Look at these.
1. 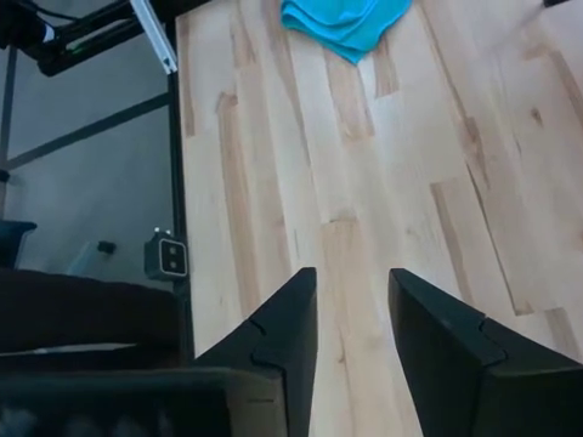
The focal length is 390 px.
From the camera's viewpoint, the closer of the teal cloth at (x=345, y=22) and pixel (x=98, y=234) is the teal cloth at (x=345, y=22).
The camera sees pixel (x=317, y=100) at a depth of 20.5 in.
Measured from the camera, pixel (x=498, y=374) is 2.2 in away.
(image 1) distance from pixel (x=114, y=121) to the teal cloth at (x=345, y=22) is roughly 66.7 in
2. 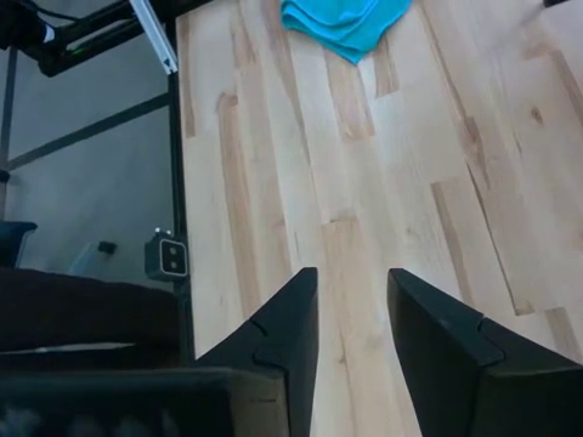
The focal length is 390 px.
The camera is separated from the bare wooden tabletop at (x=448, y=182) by 16.7 in.
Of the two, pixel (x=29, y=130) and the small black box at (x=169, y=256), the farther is pixel (x=29, y=130).
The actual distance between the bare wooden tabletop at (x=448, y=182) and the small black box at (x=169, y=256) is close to 13.4 in.
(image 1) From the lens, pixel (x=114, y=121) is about 76.3 in away.
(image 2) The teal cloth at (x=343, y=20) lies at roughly 20.4 in from the camera.
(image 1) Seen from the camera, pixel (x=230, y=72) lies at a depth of 23.4 in.
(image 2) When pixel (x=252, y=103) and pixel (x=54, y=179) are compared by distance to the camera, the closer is pixel (x=252, y=103).
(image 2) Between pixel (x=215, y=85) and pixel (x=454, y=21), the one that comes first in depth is pixel (x=454, y=21).
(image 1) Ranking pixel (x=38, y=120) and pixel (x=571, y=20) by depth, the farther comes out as pixel (x=38, y=120).
